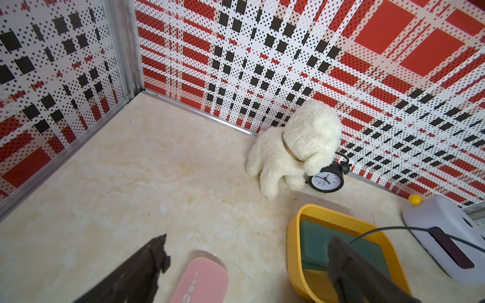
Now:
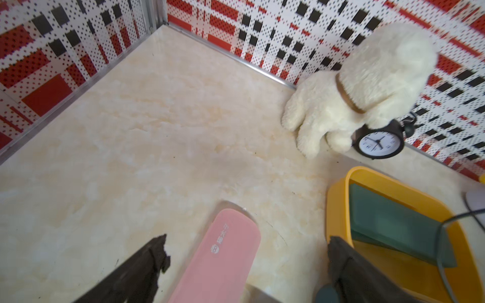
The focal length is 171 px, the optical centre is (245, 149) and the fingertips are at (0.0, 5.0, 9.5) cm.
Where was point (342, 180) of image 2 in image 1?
[295, 218]
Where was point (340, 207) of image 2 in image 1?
[294, 242]
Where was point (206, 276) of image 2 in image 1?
out of view
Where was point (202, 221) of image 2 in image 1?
[175, 273]
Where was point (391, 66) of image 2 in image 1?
[312, 134]
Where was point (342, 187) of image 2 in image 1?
[295, 224]
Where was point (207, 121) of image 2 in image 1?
[179, 176]
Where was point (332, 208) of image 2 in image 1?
[290, 243]
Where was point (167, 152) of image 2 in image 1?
[142, 210]
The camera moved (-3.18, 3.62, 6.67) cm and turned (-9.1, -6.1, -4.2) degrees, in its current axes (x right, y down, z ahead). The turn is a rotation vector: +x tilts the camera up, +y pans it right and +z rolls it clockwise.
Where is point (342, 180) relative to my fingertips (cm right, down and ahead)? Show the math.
Same point in image 1: (295, 218)
Lens distortion: small
Without the rotation = (295, 218) rotated by (9.1, 6.1, 4.2) degrees = (308, 194)
Shift in x = 308 − 342 = -34 px
Pixels from centre = 308 − 245 = 63 px
Depth = (focal length × move right − pixels from centre × move ahead) ÷ shift = (171 × (-3.18) − 63 × 6.67) ÷ (-34) = (-543.78 − 420.21) ÷ (-34) = -963.99 ÷ (-34) = 28.4 cm
Right of the camera ≈ 16.2 cm
Down from the camera ≈ 4.8 cm
Offset = (right, down, depth) − fingertips = (16.2, 4.8, 28.4) − (0.0, 5.0, 9.5) = (16.2, -0.2, 18.9) cm
Between the fingers? no
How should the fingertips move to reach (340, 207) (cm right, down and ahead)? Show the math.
Same point in image 1: (294, 242)
Lens distortion: small
Without the rotation = (294, 242) rotated by (9.1, 6.1, 4.2) degrees = (304, 216)
Shift in x = 304 − 340 = -36 px
Pixels from centre = 304 − 245 = 59 px
Depth = (focal length × move right − pixels from centre × move ahead) ÷ shift = (171 × (-3.18) − 59 × 6.67) ÷ (-36) = (-543.78 − 393.53) ÷ (-36) = -937.31 ÷ (-36) = 26.0 cm
Right of the camera ≈ 14.5 cm
Down from the camera ≈ 8.3 cm
Offset = (right, down, depth) − fingertips = (14.5, 8.3, 26.0) − (0.0, 5.0, 9.5) = (14.5, 3.3, 16.5) cm
Between the fingers? no
